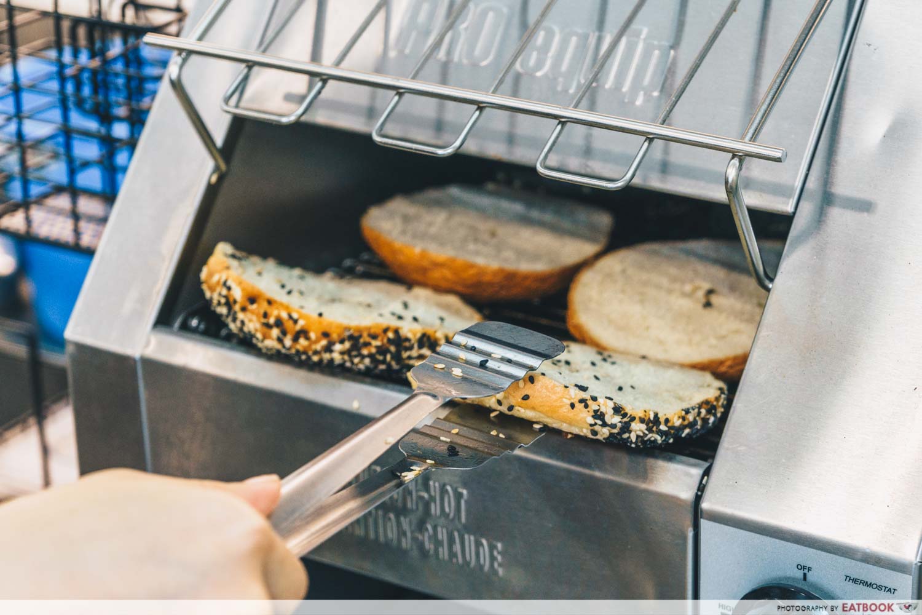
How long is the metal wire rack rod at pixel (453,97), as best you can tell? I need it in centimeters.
roughly 25.2 cm

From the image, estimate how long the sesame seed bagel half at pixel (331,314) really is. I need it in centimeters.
roughly 12.0 cm

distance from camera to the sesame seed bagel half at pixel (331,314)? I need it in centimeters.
roughly 58.5 cm

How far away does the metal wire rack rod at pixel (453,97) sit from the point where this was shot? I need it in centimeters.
roughly 52.6 cm

